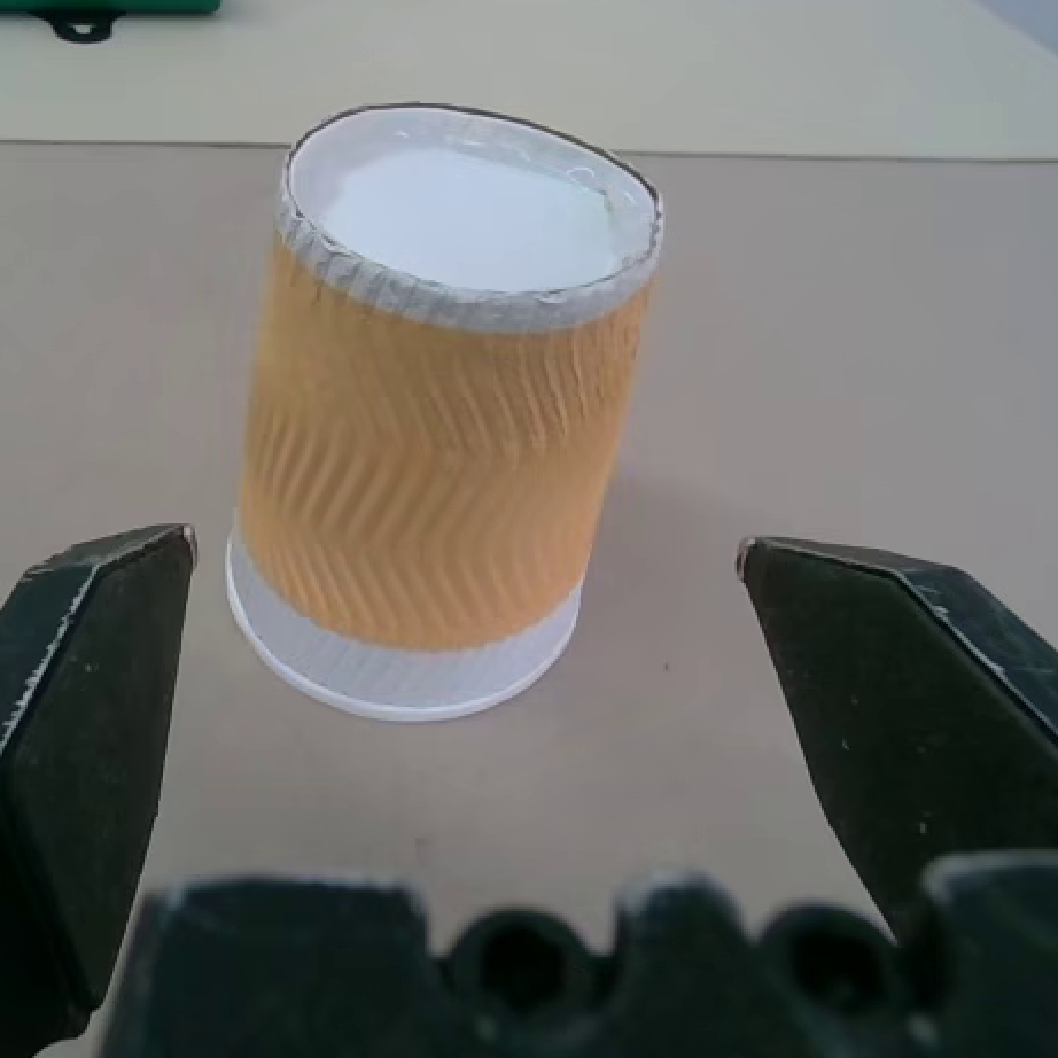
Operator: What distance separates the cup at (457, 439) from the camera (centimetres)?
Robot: 14.2 centimetres
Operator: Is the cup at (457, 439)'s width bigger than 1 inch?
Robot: yes
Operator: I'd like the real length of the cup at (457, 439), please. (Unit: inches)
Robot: 4.5 inches
